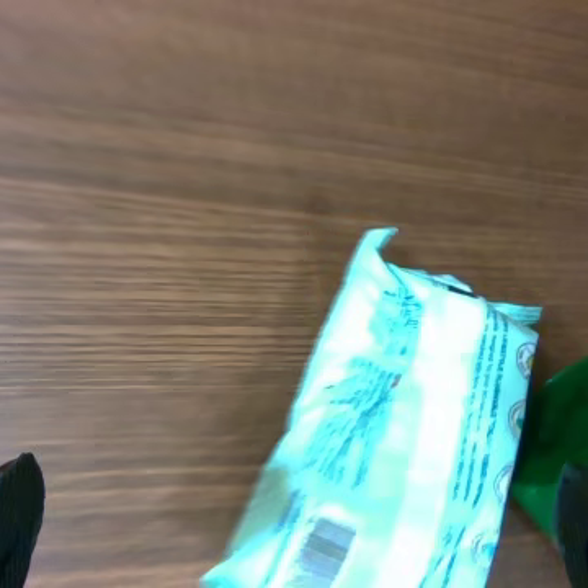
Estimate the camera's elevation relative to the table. 18.1 centimetres
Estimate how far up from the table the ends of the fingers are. 8.4 centimetres
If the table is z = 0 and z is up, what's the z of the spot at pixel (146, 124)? 0.0 centimetres
